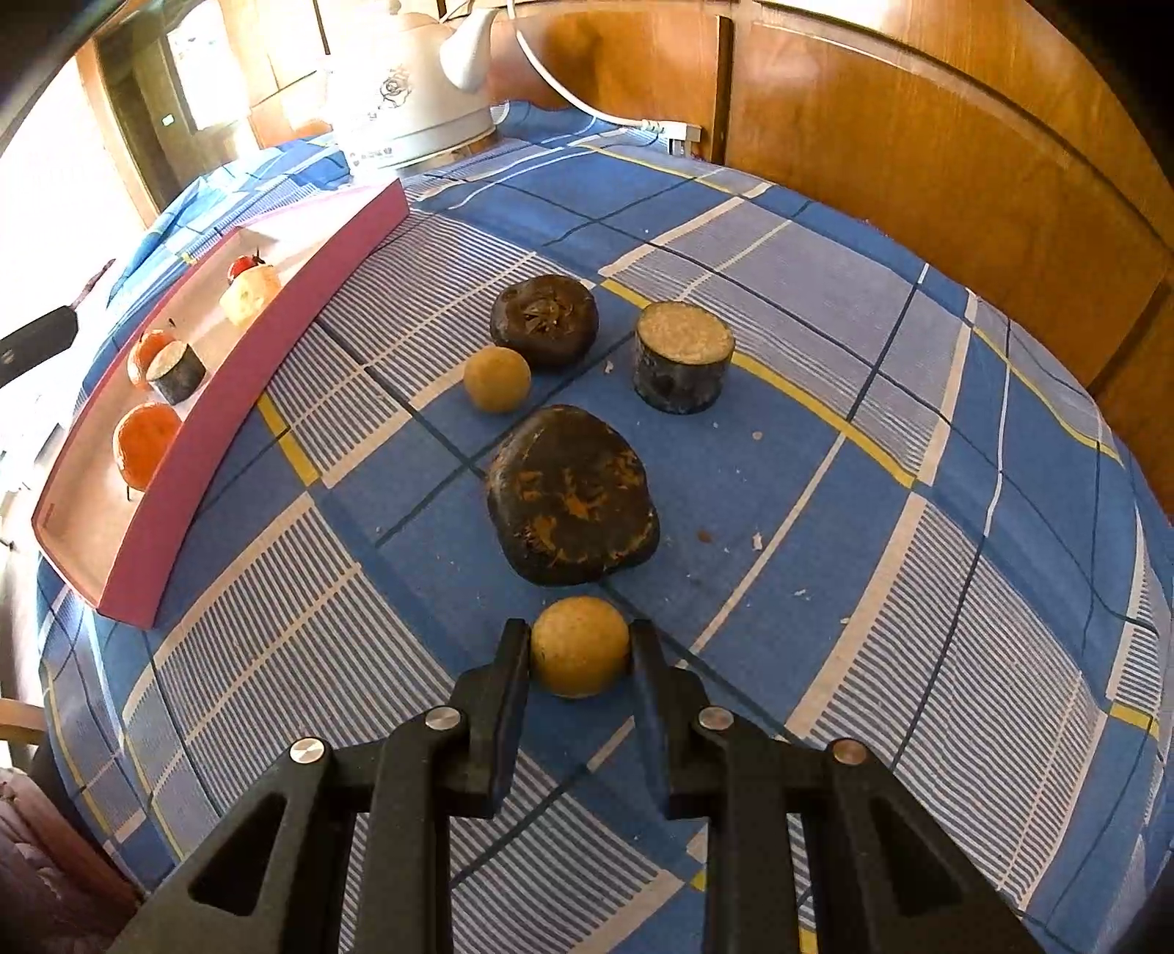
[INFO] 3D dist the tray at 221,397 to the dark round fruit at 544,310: 0.14 m.
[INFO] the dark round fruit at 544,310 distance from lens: 0.15 m.
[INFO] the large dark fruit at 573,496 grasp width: 0.04 m.
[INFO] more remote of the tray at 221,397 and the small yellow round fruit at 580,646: The tray.
